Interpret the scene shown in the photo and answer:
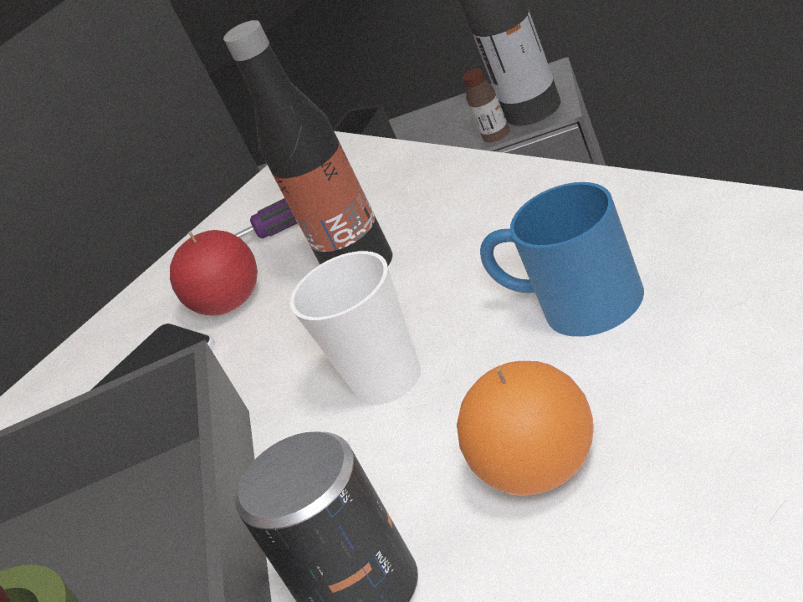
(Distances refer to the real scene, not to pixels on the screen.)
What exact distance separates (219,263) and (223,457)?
0.26 metres

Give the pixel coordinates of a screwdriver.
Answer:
(270, 221)

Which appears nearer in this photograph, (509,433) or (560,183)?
(509,433)

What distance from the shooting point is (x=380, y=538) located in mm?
736

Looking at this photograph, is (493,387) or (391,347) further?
(391,347)

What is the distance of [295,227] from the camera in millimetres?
1183

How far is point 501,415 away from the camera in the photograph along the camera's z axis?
0.76 metres

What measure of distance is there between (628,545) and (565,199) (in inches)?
10.94

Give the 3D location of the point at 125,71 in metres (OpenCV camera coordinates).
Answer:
(-0.294, -0.245, 1.358)

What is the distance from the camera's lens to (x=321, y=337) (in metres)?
0.89

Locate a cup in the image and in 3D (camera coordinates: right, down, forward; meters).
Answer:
(361, 329), at (-0.027, 0.020, 0.878)

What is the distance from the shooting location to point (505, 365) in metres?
0.79

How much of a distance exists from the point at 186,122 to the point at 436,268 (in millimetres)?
498

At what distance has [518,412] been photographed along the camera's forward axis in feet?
2.47

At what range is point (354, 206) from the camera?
1.03 m

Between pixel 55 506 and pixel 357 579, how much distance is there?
0.35 m

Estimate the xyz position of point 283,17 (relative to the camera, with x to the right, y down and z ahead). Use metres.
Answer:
(-0.359, -0.858, 3.861)

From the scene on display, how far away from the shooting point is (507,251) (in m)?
1.02

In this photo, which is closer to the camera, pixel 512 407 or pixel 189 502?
pixel 512 407
